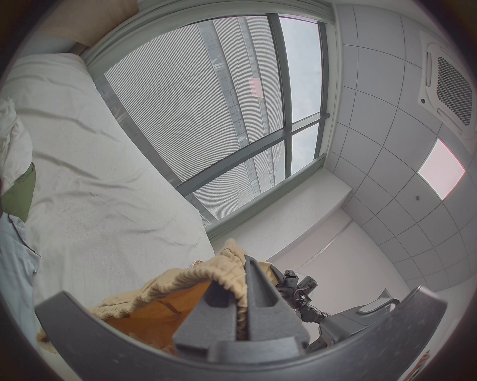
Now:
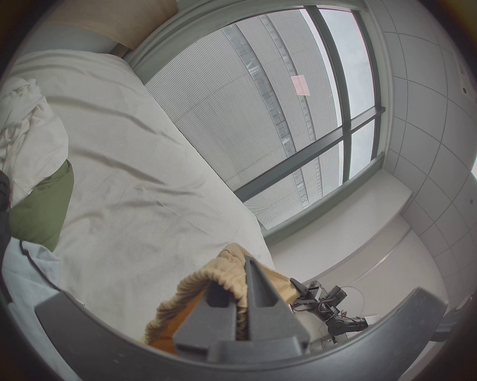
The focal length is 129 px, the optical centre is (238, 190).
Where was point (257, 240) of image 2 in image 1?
[196, 231]
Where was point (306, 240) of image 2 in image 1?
[250, 232]
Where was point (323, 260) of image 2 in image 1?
[267, 249]
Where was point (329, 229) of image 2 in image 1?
[271, 221]
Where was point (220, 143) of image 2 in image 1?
[162, 139]
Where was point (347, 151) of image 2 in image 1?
[288, 151]
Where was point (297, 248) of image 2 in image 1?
[242, 239]
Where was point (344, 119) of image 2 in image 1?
[286, 123]
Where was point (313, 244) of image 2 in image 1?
[257, 235]
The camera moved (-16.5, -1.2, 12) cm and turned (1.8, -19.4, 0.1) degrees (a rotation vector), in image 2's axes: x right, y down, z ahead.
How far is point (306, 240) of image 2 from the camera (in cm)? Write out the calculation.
In image 1: (250, 232)
Lens distortion: too large to triangulate
Estimated depth ≈ 177.5 cm
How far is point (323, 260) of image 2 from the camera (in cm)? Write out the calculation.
In image 1: (267, 249)
Lens distortion: too large to triangulate
Estimated depth ≈ 148.1 cm
